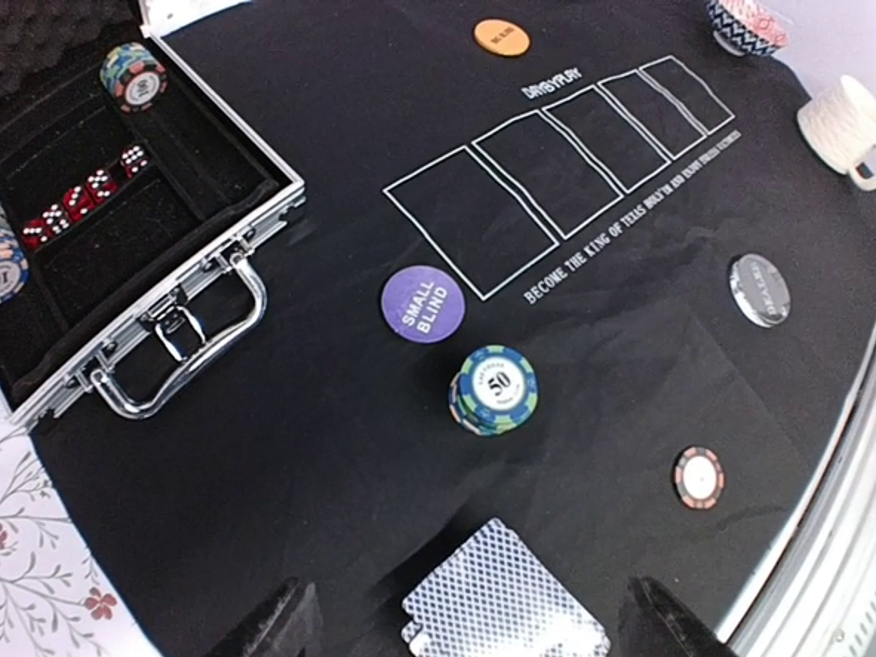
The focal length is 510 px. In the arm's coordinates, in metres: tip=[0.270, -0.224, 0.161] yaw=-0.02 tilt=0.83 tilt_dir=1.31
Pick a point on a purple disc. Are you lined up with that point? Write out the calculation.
Purple disc: at (421, 300)
Going straight down, the gripper lands at: (392, 560)
Offset right in the image: about 0.011 m
Offset up in the image: about 0.140 m
Image right, in the arm's axes = (cos(yaw), sin(yaw)) = (cos(-0.02), sin(-0.02)) = (1.000, -0.020)
Image up, in the arm's axes = (-sin(yaw), cos(yaw)) = (0.020, 1.000)
Move = offset right * image right + offset up * image up = 0.011 * (1.000, -0.020) + 0.140 * (0.020, 1.000) = (0.014, 0.140) m
Goal = tip + move = (0.270, -0.224) + (0.014, 0.140) = (0.284, -0.084) m
Distance to move = sqrt(0.014^2 + 0.140^2) = 0.141 m
Lined up (within 0.02 m)? 0.141 >= 0.02, so no
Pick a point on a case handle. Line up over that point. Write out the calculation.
Case handle: at (132, 408)
Going straight down, the gripper lands at: (392, 560)
Offset right in the image: about -0.138 m
Offset up in the image: about 0.063 m
Image right, in the arm's axes = (cos(yaw), sin(yaw)) = (cos(-0.02), sin(-0.02)) = (1.000, -0.020)
Image up, in the arm's axes = (-sin(yaw), cos(yaw)) = (0.020, 1.000)
Move = offset right * image right + offset up * image up = -0.138 * (1.000, -0.020) + 0.063 * (0.020, 1.000) = (-0.137, 0.066) m
Goal = tip + move = (0.270, -0.224) + (-0.137, 0.066) = (0.133, -0.158) m
Distance to move = sqrt((-0.137)^2 + 0.066^2) = 0.152 m
Already lined up (within 0.02 m)? 0.152 >= 0.02, so no
